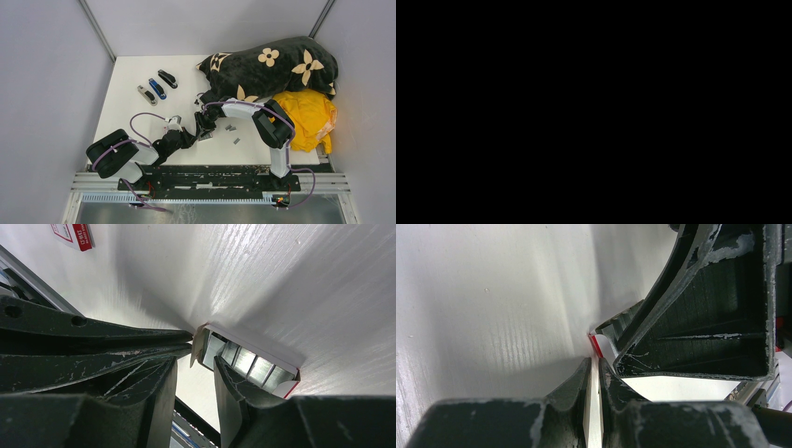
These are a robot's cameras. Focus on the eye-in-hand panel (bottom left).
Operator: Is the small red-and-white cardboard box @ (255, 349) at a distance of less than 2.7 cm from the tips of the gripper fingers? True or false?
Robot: false
